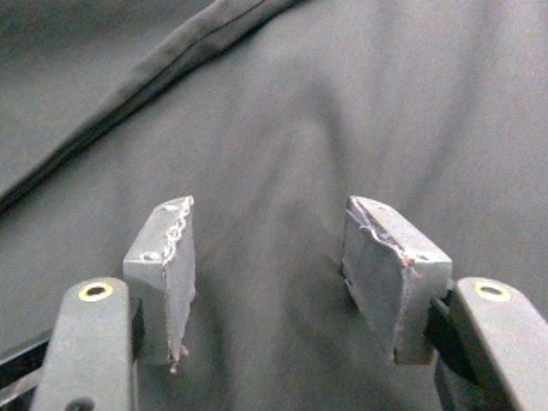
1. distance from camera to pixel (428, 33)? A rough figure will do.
Estimated at 0.19 metres.
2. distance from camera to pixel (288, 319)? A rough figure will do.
Estimated at 0.13 metres.
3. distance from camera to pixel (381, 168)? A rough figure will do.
Estimated at 0.16 metres.
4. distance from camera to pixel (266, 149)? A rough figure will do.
Estimated at 0.17 metres.
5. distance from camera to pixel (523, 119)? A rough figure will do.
Estimated at 0.17 metres.
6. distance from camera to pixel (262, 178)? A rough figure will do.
Estimated at 0.16 metres.
